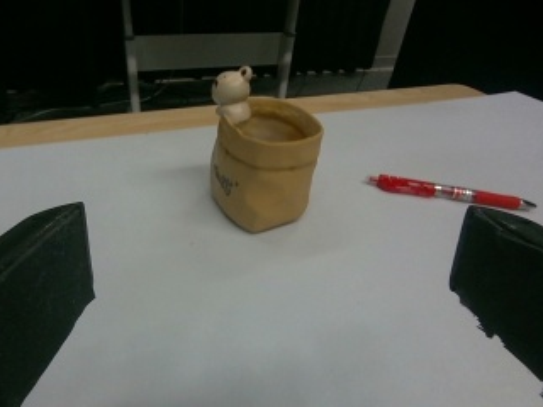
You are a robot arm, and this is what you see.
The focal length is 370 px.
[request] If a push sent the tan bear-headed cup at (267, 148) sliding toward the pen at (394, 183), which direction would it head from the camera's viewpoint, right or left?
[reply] right
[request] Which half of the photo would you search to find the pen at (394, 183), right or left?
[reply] right
